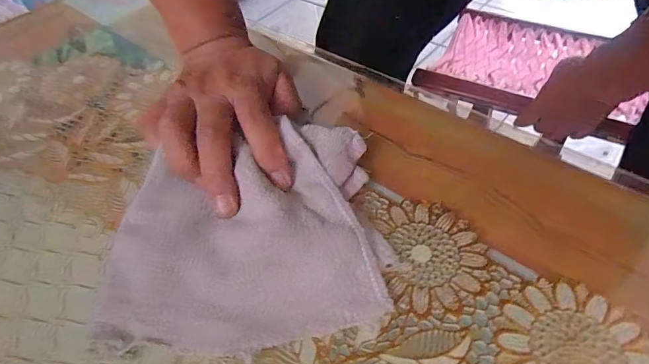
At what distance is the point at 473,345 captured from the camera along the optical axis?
0.19 metres

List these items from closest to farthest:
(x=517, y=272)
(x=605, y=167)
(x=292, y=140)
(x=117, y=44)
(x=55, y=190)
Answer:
1. (x=517, y=272)
2. (x=292, y=140)
3. (x=55, y=190)
4. (x=117, y=44)
5. (x=605, y=167)

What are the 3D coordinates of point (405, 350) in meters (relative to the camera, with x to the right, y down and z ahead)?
(0.041, 0.086, 0.193)

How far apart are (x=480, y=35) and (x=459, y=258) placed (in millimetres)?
553

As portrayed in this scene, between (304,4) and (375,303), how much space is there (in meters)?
1.52

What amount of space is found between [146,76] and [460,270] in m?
0.33

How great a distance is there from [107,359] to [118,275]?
4.5 centimetres

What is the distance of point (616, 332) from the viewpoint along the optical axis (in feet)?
0.63

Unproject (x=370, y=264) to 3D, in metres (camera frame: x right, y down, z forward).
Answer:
(0.026, 0.047, 0.216)

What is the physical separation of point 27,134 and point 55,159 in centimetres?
4.9

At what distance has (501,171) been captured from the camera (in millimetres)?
374

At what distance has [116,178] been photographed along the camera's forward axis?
0.936ft

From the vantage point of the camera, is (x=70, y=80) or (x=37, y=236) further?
(x=70, y=80)

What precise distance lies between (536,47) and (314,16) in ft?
3.54

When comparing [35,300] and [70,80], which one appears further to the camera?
[70,80]

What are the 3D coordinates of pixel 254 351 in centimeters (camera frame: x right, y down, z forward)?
(-3.6, 8.7, 19.2)

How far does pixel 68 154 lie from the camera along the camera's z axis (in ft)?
1.00

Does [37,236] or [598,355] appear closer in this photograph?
[598,355]

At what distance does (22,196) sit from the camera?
11.02 inches

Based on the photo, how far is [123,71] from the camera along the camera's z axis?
0.38 m

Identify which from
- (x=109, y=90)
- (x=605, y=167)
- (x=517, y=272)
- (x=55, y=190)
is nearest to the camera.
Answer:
(x=517, y=272)

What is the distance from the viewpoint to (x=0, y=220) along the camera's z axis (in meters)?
0.27

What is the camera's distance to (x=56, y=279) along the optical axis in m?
0.23
